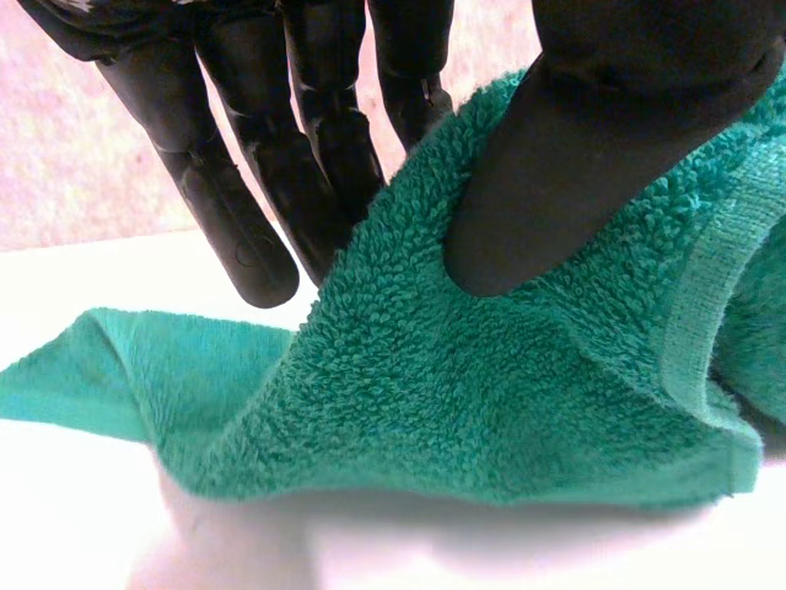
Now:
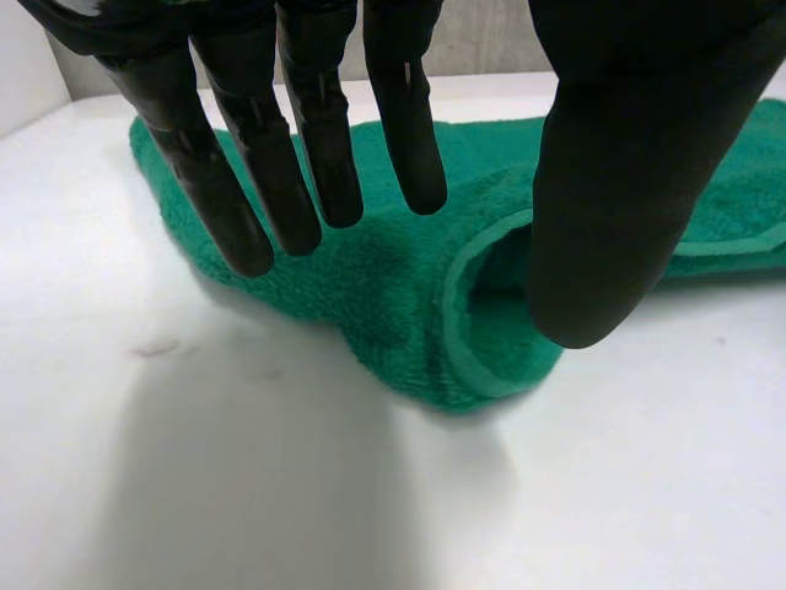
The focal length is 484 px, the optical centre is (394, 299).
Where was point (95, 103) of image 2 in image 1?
out of view
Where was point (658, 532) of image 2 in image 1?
out of view
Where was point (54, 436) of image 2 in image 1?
out of view
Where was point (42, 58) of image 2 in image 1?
out of view
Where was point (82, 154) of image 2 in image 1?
out of view
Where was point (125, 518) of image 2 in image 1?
out of view
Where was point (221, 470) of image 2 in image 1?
out of view
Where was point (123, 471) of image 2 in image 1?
out of view
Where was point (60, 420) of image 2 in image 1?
out of view
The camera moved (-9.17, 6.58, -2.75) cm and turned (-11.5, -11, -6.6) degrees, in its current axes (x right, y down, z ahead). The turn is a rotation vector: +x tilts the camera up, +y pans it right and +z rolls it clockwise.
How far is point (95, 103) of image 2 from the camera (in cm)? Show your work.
Match in image 1: out of view, so can't triangulate
Depth by eye ≈ 60.3 cm
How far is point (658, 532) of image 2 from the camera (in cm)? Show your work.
Match in image 1: out of view, so can't triangulate
Depth by eye ≈ 14.4 cm
